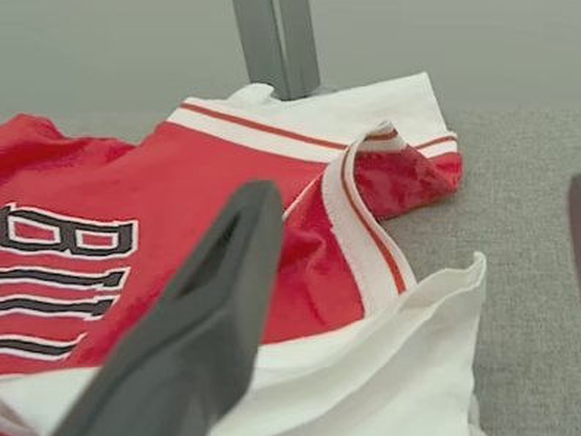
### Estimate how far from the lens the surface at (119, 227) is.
~32.5 cm

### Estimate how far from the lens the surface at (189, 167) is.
~35.3 cm

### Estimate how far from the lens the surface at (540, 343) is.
~24.9 cm

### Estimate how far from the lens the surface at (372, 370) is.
~20.9 cm

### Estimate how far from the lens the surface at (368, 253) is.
~28.3 cm

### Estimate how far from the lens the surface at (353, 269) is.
~28.3 cm

